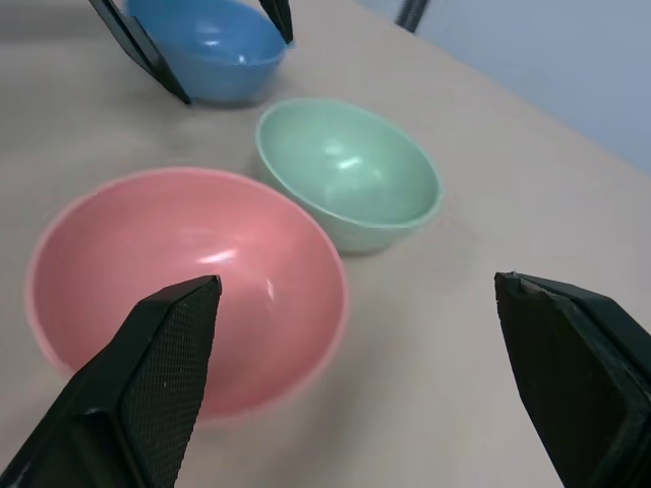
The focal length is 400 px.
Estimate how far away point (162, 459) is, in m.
0.068
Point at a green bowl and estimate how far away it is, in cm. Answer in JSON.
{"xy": [351, 168], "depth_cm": 33.6}
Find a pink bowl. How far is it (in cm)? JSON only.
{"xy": [236, 219], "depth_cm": 23.5}
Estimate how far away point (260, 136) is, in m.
0.265
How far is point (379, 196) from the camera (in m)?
0.319
